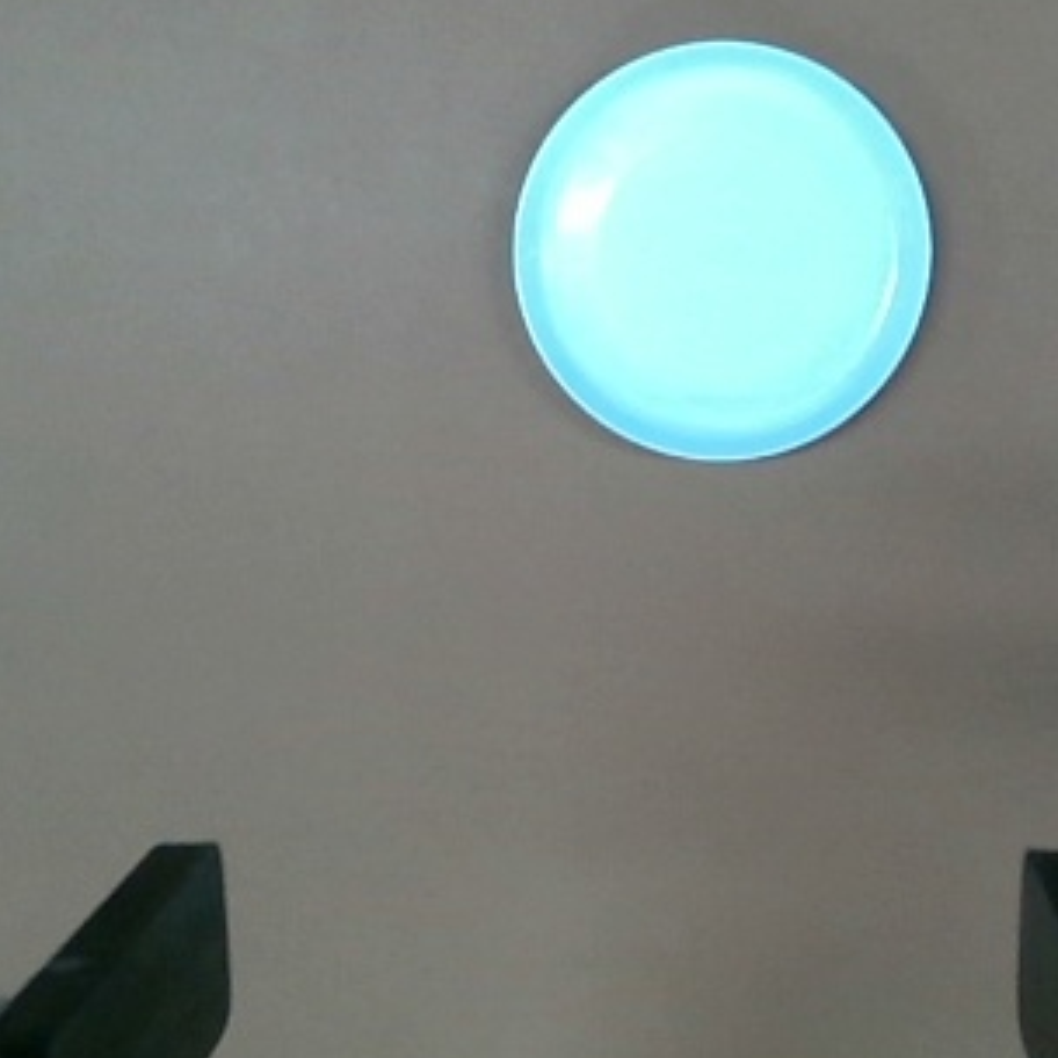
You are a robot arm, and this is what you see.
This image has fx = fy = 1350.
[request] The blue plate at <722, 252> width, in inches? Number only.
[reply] 7.3
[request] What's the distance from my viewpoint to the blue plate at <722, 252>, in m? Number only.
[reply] 0.616
